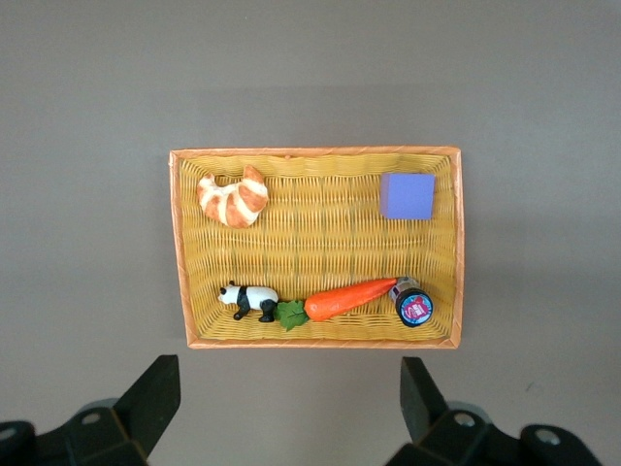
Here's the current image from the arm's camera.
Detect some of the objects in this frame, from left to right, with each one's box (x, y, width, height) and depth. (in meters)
yellow wicker basket: [170, 147, 294, 202], 0.575 m
striped croissant: [197, 165, 71, 63], 0.526 m
panda figurine: [218, 281, 60, 41], 0.560 m
orange carrot: [304, 278, 93, 43], 0.557 m
blue block: [380, 174, 55, 45], 0.504 m
small jar: [389, 277, 44, 50], 0.503 m

